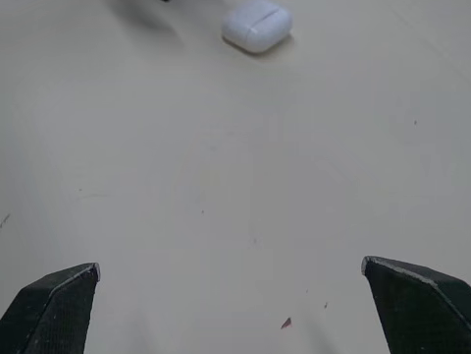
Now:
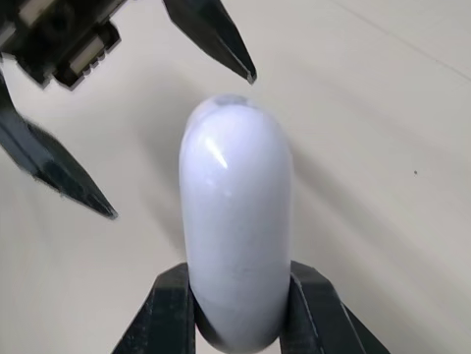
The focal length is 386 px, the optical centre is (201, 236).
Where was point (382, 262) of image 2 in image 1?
[392, 194]
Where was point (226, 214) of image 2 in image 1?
moved
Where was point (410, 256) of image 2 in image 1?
[415, 196]
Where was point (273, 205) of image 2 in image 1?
moved
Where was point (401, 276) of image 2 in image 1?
[407, 208]
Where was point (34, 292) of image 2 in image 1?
[32, 128]
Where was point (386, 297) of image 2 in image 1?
[393, 220]
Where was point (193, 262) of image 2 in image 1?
moved
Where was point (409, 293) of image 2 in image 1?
[412, 222]
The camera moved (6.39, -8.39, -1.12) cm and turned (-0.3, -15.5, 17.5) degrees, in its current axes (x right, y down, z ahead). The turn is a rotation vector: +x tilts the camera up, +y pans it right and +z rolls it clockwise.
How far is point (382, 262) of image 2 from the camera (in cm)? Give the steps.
Same point in image 1: (392, 194)
Lens distortion: small
Corrected for the turn = (392, 194) rotated by (0.3, 15.5, -17.5) degrees = (516, 99)
Disparity in y = 99 - 262 = -163 px
Pixels from centre = 99 - 236 = -137 px
Depth = (focal length · move down - pixels from centre · move ahead) / disparity = (386 · (-8.39) - (-137) · (-1.12)) / (-163) = (-3238.54 - 153.44) / (-163) = -3391.98 / (-163) = 20.8 cm
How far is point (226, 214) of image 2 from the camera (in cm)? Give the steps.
Same point in image 1: it moved, so can't triangulate
Estimated depth ≈ 6.7 cm
